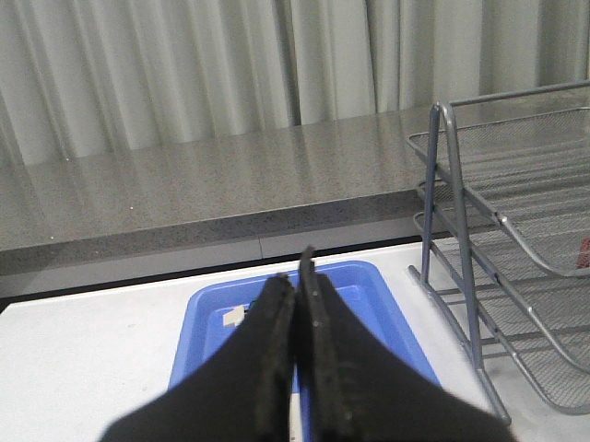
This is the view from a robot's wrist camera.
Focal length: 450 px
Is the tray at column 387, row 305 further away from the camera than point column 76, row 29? nope
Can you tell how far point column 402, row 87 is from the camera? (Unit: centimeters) 119.1 centimeters
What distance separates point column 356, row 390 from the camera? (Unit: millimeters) 68 millimeters
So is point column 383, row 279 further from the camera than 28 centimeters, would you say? yep
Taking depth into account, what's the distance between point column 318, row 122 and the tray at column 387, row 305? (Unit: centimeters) 74.8 centimeters
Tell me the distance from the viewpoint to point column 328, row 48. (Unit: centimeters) 112.3 centimeters
